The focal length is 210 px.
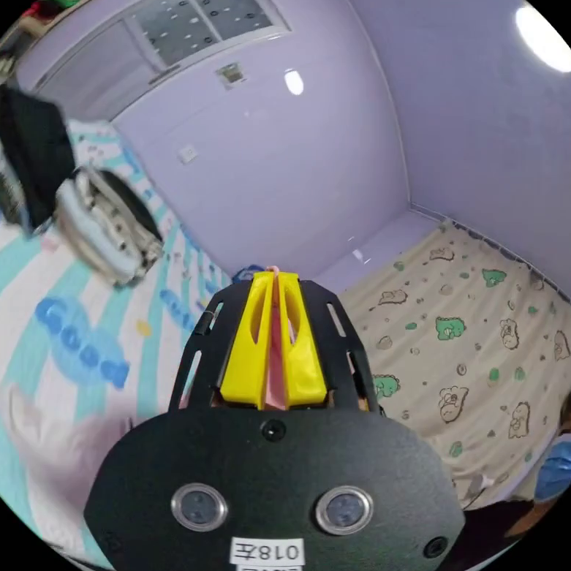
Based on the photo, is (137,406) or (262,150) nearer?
(137,406)

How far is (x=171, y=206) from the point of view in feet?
5.176

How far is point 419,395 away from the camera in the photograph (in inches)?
52.34

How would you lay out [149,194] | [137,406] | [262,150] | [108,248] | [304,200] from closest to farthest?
[137,406], [108,248], [149,194], [262,150], [304,200]

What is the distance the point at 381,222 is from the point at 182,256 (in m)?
2.590

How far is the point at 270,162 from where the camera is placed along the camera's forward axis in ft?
5.620

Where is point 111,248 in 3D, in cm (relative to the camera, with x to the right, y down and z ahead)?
(-56.6, -11.0, 51.6)

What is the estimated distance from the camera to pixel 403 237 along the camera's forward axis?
2.463 metres

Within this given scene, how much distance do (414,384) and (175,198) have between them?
2.581 metres

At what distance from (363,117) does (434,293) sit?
2.049m

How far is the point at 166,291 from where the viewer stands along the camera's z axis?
35.62 inches

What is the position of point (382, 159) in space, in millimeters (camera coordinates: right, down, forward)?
(1249, -1564, 2132)

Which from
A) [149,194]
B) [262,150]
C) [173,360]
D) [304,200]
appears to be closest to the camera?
[173,360]

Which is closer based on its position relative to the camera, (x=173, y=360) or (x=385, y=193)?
(x=173, y=360)

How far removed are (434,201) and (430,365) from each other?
2160 mm

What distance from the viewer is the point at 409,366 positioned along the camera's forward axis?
1504 millimetres

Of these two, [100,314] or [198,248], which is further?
[198,248]

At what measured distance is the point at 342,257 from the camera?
2.740 m

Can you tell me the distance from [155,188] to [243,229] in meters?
0.935

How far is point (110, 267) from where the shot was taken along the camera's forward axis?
54.4 cm

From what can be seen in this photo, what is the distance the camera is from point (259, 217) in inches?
78.24

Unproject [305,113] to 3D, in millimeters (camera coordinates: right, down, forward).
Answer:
(210, -1630, 1536)

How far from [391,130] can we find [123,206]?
2.880 m
